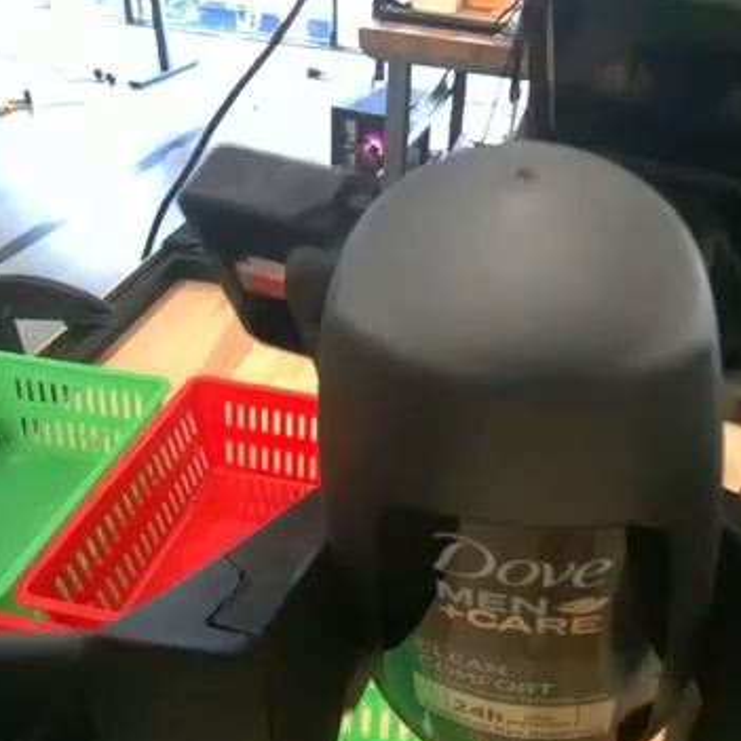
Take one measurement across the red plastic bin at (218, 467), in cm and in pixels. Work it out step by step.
True size ≈ 15.5 cm
Opposite edges: (64, 621), (293, 392)
Size in pixels = √((293 - 64)² + (621 - 392)²) = 324 px
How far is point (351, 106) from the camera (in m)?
2.26
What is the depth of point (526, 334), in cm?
6.1
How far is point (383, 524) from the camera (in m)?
0.07
